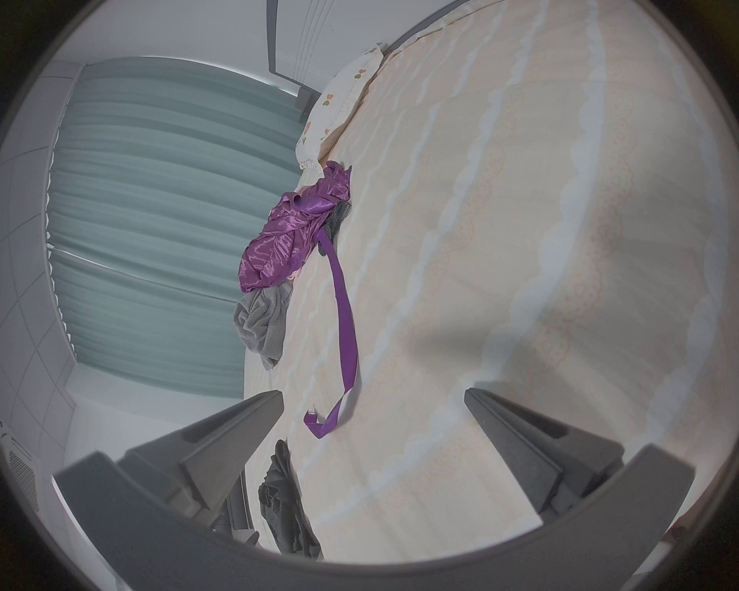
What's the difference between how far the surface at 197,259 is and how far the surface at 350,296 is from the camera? by 1067mm
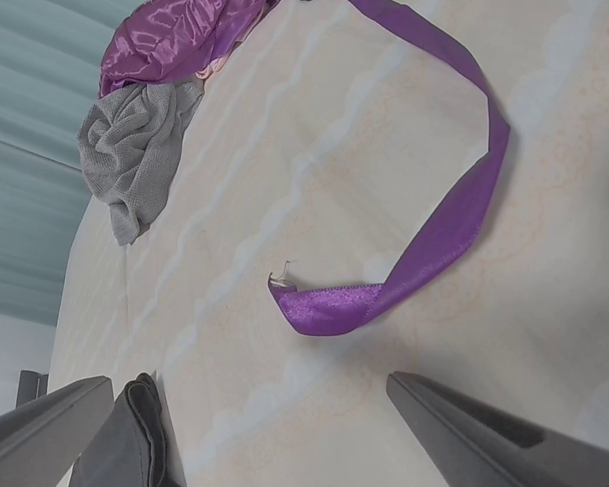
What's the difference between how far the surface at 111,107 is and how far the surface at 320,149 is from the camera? by 139mm
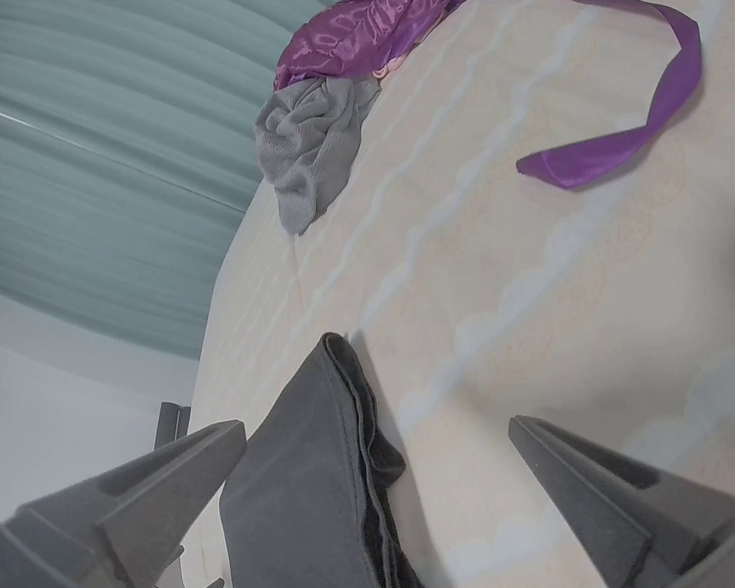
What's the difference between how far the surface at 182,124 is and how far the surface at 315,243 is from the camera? by 874mm
